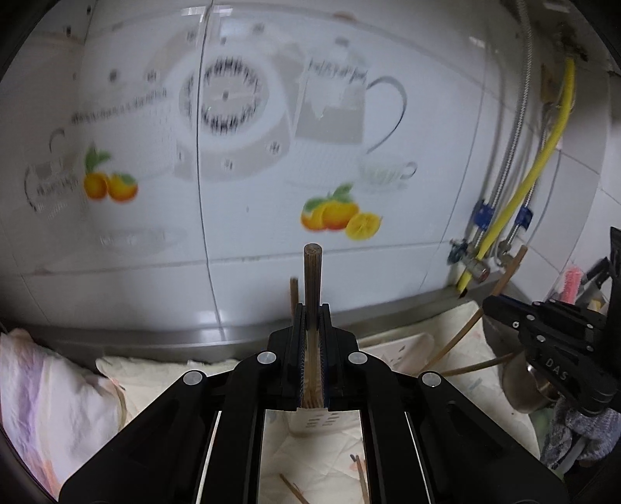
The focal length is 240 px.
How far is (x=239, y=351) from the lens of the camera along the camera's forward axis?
0.949 feet

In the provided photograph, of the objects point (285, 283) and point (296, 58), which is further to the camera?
point (285, 283)

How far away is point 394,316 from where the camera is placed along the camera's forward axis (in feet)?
1.22

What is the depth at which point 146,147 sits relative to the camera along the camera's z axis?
0.506 feet

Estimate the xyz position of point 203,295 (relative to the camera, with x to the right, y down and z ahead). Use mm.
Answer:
(-130, 54, 261)

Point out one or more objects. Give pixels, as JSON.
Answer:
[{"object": "brown wooden chopstick", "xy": [313, 271]}, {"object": "pale towel", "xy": [51, 392]}]

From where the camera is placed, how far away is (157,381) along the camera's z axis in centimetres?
24.8

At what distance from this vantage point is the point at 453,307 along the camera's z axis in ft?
1.44

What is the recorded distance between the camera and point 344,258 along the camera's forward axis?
11.59 inches

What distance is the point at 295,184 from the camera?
221 mm

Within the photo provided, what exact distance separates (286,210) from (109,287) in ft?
0.78

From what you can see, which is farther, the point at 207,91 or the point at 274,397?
the point at 207,91

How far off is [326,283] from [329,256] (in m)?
0.04

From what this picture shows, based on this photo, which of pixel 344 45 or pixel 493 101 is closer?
pixel 344 45

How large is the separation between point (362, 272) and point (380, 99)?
0.22 metres

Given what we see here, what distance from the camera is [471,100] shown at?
213mm

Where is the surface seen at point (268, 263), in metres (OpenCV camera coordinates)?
(-0.049, 0.015, 0.264)

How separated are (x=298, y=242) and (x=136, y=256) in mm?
182
